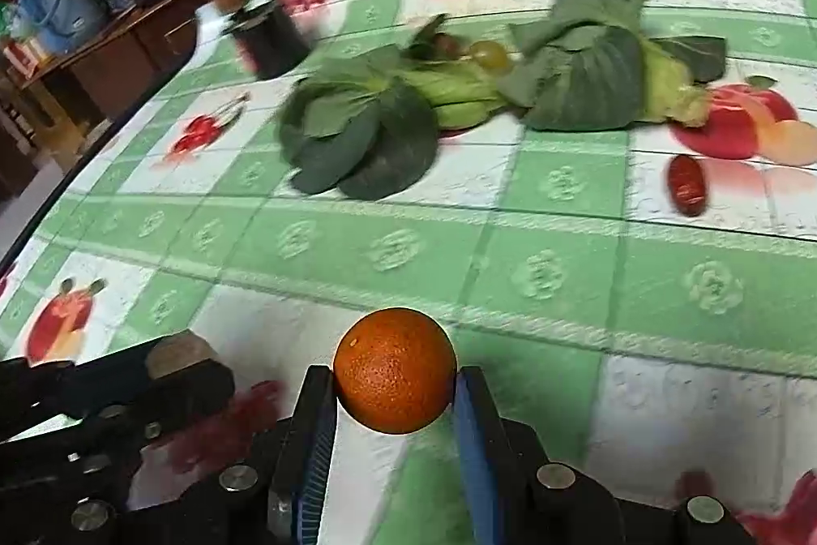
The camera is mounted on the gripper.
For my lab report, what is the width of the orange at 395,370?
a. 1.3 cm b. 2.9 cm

b

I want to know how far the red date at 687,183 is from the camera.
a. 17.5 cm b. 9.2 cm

a

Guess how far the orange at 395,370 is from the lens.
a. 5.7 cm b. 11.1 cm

b

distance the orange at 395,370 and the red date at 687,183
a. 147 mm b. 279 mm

a

